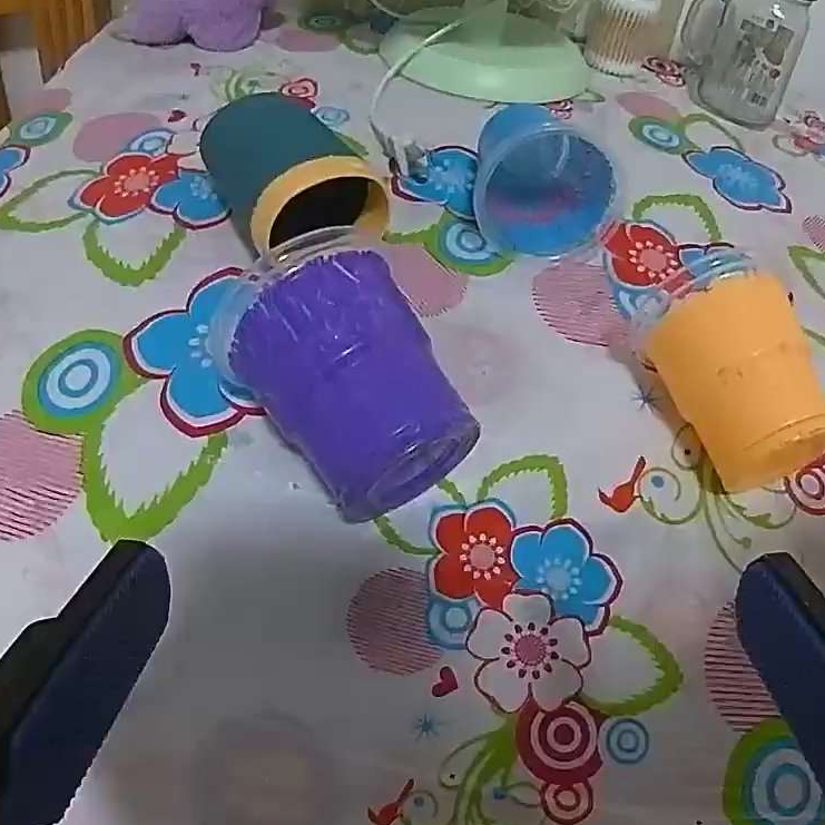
If this photo were mirrored horizontally, would the purple cup @ [325, 334] appear to the right or left of the orange cup @ [727, 350]?
Right.

Which half of the photo could you skip when looking for the orange cup @ [727, 350], left or right?
Left.

